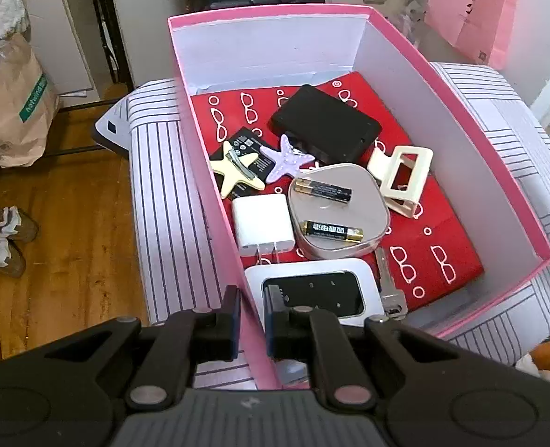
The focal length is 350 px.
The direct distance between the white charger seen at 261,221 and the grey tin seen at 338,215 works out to six centimetres.
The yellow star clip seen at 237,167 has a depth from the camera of twenty-eight centimetres.
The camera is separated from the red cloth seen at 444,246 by twenty-seven centimetres.
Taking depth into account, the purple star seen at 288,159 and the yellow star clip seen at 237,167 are five centimetres apart.
